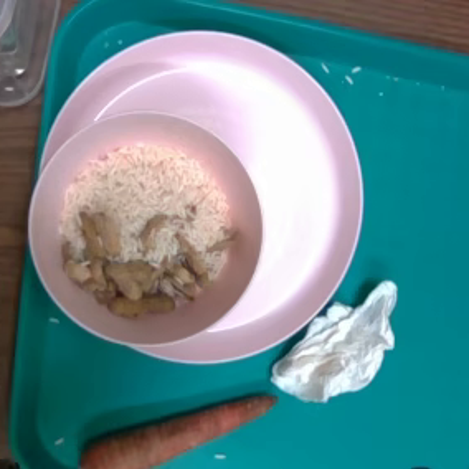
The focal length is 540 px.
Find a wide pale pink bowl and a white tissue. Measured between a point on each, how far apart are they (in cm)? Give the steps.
Wide pale pink bowl: pixel (156, 129), depth: about 28.3 cm
White tissue: pixel (332, 362), depth: about 33.1 cm
Gap in the image plane: about 16.5 cm
Depth gap = 33.1 - 28.3 = 4.8 cm
Straight-line distance = sqrt(gap in the image plane^2 + depth gap^2) = sqrt(16.5^2 + 4.8^2) = 17.2 cm
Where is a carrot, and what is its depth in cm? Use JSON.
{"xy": [126, 453], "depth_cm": 32.1}
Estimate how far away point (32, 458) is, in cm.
32.5
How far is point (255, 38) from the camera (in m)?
0.311
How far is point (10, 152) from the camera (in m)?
0.306
